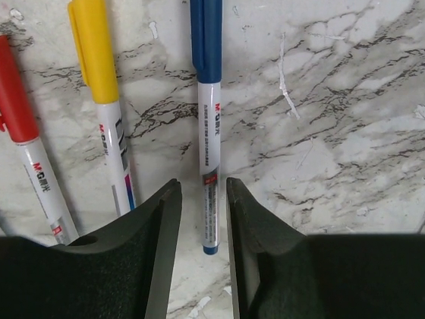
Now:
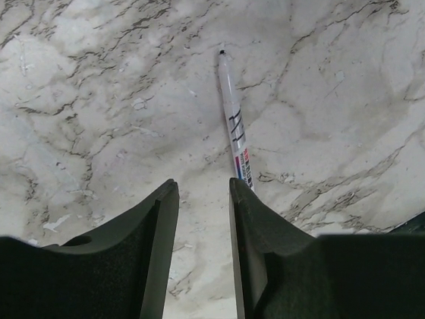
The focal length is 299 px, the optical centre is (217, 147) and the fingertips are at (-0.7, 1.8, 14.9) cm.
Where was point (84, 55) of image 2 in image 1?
[350, 165]
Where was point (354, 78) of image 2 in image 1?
out of view
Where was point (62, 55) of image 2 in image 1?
[334, 161]
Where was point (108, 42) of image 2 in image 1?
[374, 160]
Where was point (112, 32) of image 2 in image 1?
[381, 153]
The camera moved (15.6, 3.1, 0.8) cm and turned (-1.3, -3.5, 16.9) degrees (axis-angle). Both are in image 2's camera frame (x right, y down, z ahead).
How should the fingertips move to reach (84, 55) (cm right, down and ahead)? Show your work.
Same point in image 1: (350, 165)
Lens distortion: small
Without the rotation = (350, 165) rotated by (1.3, 3.5, -16.9) degrees = (371, 115)
Shift in x = 371 - 84 = 287 px
Pixels from centre = 371 - 217 = 154 px
Depth = (focal length * move right - pixels from centre * move ahead) / shift = (299 * 15.6 - 154 * 0.8) / 287 = (4664.4 - 123.2) / 287 = 4541.2 / 287 = 15.8 cm
Right of the camera = (x - centre x) * depth / focal length = (84 - 217) * 15.8 / 299 = -7.0 cm
Down from the camera = (y - centre y) * depth / focal length = (55 - 147) * 15.8 / 299 = -4.9 cm
From the fingertips = (right, down, depth) - fingertips = (-7.0, -4.9, 15.8) - (-0.7, 1.8, 14.9) = (-6.3, -6.7, 0.9) cm
Would the fingertips close on that exact spot? no
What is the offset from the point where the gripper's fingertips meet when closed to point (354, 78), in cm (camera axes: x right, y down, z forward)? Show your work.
Same point in image 1: out of view, so can't triangulate
Depth: about 19.8 cm
Right of the camera = (x - centre x) * depth / focal length = (354 - 217) * 19.8 / 299 = 9.1 cm
Down from the camera = (y - centre y) * depth / focal length = (78 - 147) * 19.8 / 299 = -4.6 cm
From the fingertips = (right, down, depth) - fingertips = (9.1, -4.6, 19.8) - (-0.7, 1.8, 14.9) = (9.8, -6.4, 4.9) cm
Would the fingertips close on that exact spot? no
